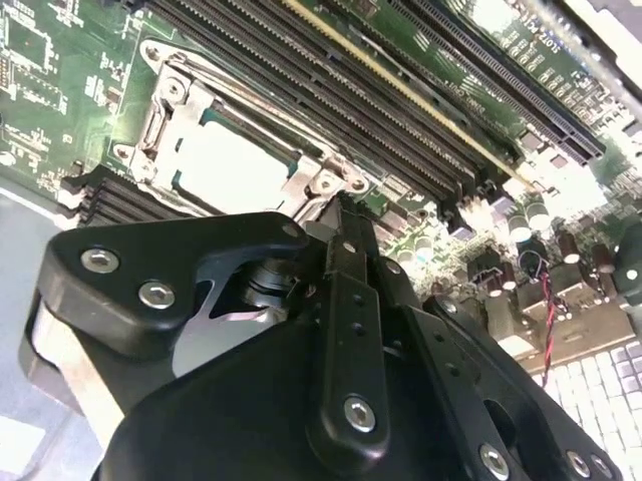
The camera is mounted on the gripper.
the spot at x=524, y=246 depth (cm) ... 18
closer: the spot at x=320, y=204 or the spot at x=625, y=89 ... spot at x=625, y=89
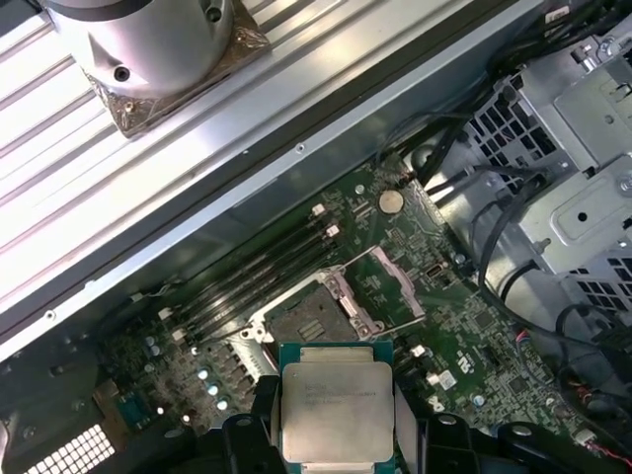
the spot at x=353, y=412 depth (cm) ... 15
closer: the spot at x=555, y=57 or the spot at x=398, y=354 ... spot at x=555, y=57
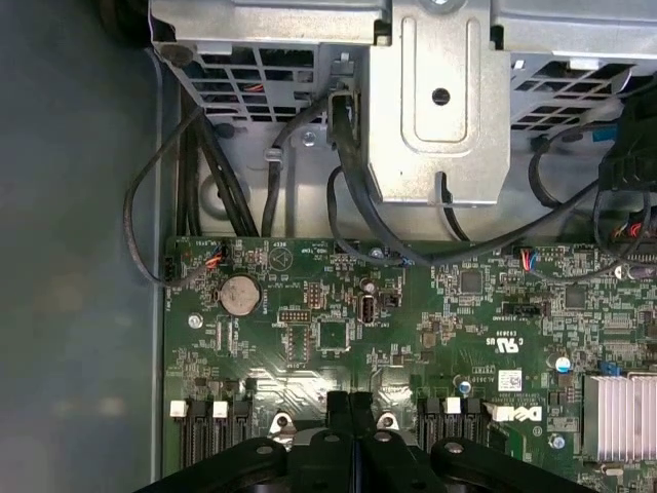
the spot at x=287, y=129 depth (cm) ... 22
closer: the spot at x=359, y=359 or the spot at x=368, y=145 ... spot at x=368, y=145
